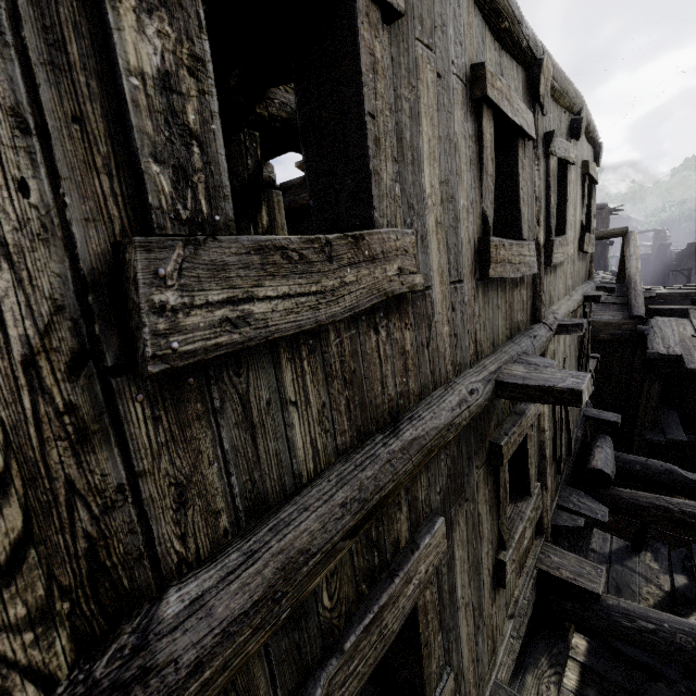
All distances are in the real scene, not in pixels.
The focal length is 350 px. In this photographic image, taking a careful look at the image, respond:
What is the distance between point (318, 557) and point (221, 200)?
1113 mm

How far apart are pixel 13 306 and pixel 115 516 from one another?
1.65 ft

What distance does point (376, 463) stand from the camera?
1.43m

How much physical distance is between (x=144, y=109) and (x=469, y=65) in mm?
2405

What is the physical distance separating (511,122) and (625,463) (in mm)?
7511

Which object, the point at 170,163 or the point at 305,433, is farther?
the point at 305,433

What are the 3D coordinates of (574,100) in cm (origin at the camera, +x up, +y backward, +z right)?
(325, -457, 298)

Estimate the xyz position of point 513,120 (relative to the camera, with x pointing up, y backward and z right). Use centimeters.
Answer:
(181, -277, 132)

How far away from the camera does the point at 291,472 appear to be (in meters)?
1.23

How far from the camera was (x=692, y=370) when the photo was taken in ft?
31.0

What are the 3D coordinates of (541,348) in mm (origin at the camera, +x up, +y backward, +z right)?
(-6, -3537, 1962)

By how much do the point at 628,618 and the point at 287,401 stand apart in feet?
15.9

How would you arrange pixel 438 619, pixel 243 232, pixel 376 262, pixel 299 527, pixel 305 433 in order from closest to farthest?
pixel 299 527 → pixel 305 433 → pixel 376 262 → pixel 438 619 → pixel 243 232

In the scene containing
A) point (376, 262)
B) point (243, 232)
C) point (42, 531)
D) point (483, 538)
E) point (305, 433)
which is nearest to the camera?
point (42, 531)

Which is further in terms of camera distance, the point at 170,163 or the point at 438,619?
the point at 438,619

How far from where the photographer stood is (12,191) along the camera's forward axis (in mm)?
664

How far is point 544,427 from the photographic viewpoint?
13.7 ft

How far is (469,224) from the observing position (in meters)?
2.40

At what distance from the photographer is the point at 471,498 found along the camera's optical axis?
259 cm

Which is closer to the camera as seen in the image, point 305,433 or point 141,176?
point 141,176

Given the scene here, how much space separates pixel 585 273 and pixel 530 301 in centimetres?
420

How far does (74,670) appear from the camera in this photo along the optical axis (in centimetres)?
73

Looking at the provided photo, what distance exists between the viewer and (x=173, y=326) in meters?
0.82
